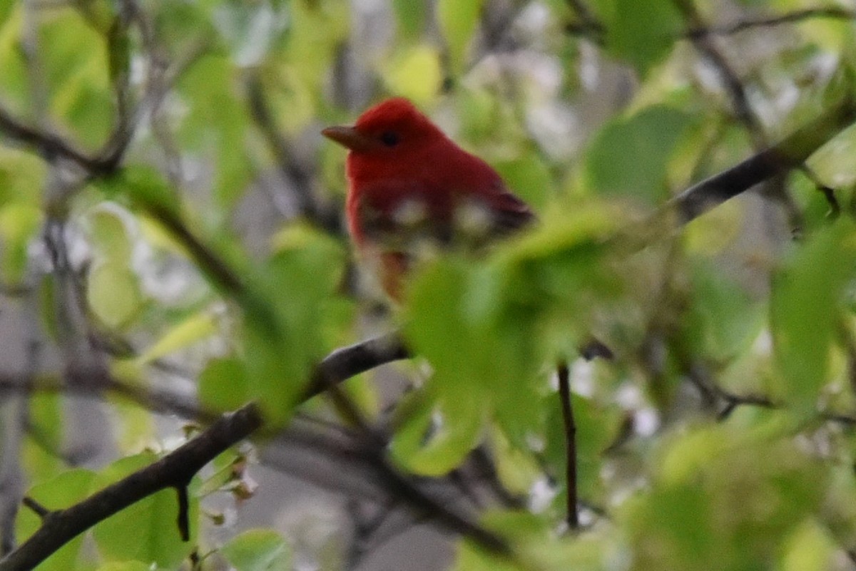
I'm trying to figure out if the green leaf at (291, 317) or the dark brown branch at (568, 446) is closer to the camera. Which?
The green leaf

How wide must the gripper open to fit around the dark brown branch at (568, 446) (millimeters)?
4 millimeters

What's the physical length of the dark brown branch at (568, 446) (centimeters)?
5.9 centimeters

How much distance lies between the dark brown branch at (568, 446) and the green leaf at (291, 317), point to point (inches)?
7.4 inches

